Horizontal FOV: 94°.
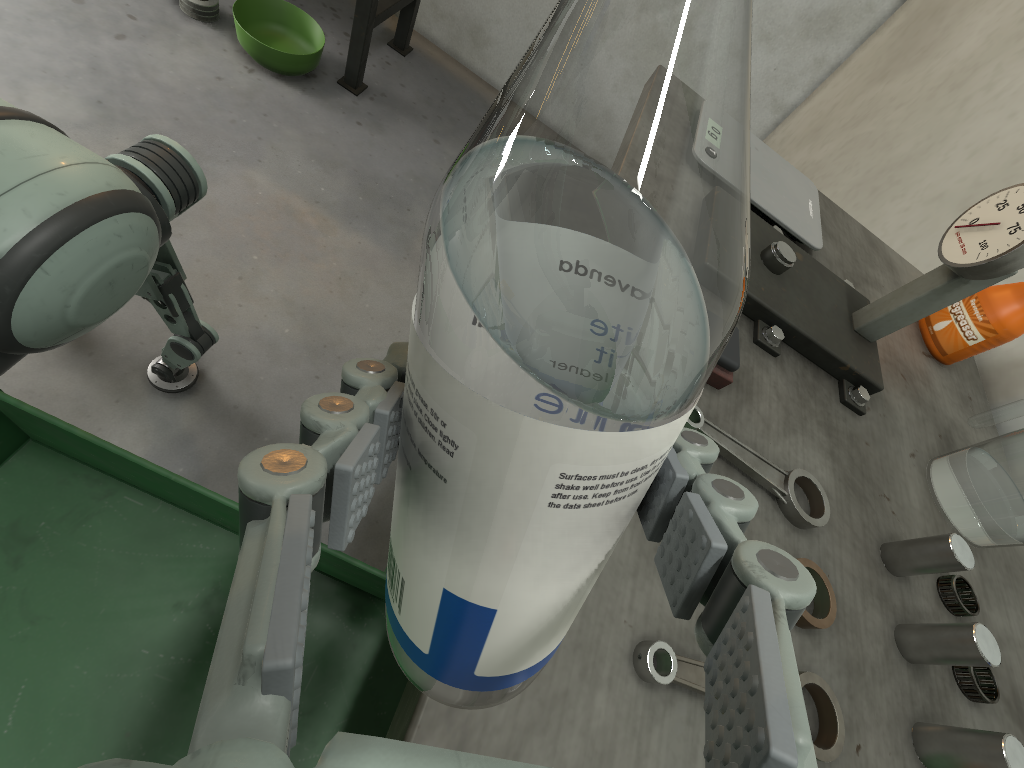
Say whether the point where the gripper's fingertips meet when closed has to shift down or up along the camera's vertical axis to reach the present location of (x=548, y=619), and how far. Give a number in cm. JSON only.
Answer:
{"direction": "down", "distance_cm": 5.4}

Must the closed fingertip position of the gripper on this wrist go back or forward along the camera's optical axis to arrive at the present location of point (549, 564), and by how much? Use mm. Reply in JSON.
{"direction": "back", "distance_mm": 35}

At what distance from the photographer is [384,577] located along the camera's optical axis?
12.26 inches

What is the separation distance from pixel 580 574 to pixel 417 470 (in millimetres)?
50

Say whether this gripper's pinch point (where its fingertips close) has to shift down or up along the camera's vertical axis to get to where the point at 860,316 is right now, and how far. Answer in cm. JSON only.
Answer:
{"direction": "up", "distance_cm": 8.9}

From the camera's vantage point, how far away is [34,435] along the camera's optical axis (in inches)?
12.56

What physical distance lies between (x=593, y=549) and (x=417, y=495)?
0.149 feet

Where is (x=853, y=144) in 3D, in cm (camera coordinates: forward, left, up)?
(135.2, -96.4, 67.6)

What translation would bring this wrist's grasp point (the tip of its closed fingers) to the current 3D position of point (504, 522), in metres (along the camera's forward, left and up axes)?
(-0.044, 0.006, -0.019)

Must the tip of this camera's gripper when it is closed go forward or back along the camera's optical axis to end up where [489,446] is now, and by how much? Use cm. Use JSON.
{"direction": "back", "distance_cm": 5.4}

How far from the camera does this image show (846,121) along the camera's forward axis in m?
1.448

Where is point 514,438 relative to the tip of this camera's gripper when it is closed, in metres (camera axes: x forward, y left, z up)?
(-0.058, 0.004, 0.001)

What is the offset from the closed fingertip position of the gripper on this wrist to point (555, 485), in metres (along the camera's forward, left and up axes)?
(-0.052, -0.004, -0.009)

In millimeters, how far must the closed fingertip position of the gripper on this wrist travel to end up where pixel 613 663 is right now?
210

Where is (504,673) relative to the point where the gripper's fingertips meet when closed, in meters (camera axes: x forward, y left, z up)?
(0.001, 0.007, -0.079)

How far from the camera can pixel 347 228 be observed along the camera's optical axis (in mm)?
1444

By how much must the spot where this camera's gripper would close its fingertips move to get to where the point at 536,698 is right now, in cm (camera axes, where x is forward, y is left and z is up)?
(10.6, -0.9, -15.6)

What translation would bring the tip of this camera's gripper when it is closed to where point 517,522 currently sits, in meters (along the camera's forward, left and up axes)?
(-0.044, 0.003, -0.018)

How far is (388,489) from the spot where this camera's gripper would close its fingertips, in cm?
109.0

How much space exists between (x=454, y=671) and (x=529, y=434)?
103mm
